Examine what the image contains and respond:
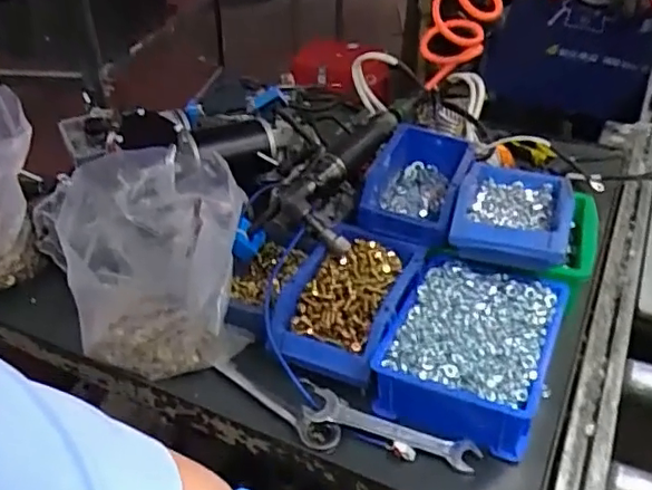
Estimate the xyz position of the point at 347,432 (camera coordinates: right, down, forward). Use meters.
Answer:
(0.019, 0.171, 0.579)

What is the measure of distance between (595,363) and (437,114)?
40.8 cm

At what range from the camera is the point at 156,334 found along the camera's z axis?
658mm

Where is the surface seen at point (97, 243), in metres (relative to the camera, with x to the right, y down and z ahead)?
(-0.238, -0.001, 0.659)

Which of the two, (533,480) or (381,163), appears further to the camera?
(381,163)

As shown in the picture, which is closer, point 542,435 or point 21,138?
point 542,435

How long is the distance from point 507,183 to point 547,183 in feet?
0.155

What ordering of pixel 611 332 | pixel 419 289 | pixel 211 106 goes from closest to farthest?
pixel 419 289 < pixel 611 332 < pixel 211 106

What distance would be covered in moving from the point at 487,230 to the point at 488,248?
18 mm

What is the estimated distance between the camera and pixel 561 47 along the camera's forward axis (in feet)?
4.883

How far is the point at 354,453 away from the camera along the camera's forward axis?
0.567m

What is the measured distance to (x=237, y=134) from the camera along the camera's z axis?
0.847 meters

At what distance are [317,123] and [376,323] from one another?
54.4 centimetres

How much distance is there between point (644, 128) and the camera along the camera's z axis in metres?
1.117

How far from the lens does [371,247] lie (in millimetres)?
713

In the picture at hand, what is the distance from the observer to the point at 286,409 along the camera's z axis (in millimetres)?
611

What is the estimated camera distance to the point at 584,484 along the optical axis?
55.9cm

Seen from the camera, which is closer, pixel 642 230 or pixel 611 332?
pixel 611 332

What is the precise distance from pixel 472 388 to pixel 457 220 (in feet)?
0.592

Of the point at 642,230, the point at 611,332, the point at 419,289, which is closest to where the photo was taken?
the point at 419,289

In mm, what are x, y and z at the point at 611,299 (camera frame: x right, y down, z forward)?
(341, 65, 760)

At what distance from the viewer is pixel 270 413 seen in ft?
2.016

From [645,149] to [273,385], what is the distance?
791 mm
